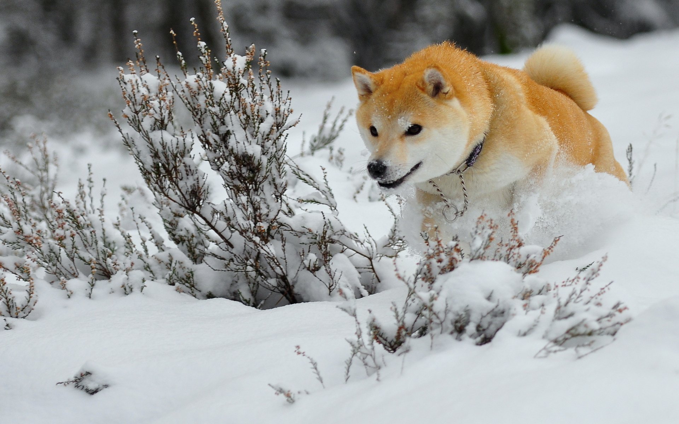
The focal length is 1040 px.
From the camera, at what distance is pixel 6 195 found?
19.2 feet

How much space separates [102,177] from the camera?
49.3ft

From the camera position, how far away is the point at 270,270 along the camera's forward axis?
18.5 ft

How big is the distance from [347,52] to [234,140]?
22.1m

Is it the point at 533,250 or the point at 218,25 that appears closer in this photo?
the point at 533,250

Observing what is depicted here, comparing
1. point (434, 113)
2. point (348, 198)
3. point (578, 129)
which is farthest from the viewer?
point (348, 198)

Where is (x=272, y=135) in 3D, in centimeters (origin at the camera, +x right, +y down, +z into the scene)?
(-34, -38, 520)

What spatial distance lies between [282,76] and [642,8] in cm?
1053

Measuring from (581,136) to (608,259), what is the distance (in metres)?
1.93

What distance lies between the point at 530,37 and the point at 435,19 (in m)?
2.46

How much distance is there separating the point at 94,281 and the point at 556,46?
348 cm

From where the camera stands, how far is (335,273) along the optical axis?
5.36m

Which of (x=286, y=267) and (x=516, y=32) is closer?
(x=286, y=267)

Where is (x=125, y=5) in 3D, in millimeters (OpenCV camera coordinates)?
(-5378, -5192, 26062)

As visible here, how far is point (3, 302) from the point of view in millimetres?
4895

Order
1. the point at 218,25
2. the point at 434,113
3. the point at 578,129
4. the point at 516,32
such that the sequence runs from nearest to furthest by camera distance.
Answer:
the point at 434,113 → the point at 578,129 → the point at 218,25 → the point at 516,32

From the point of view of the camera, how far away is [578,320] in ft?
9.63

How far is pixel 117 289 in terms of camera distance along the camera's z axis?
17.6 ft

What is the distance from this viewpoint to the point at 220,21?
16.2 feet

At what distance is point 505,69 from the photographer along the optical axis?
6.05 m

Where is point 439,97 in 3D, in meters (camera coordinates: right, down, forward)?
(0.50, -0.57, 5.16)

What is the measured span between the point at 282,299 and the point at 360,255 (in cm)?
57

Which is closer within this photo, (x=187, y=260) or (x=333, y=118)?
(x=187, y=260)
